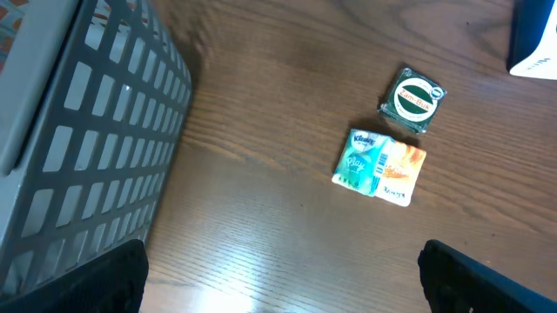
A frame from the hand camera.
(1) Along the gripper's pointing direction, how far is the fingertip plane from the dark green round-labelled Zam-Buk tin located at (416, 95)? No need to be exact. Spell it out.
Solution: twenty-nine centimetres
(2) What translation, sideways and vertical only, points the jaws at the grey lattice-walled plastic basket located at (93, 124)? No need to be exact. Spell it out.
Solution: left by twelve centimetres, then up by one centimetre
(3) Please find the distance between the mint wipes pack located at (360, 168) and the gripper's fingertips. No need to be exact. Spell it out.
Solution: twenty-six centimetres
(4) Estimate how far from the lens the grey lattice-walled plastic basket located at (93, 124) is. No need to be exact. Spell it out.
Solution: eighteen centimetres
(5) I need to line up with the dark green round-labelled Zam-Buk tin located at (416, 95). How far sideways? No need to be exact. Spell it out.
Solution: right by seventeen centimetres
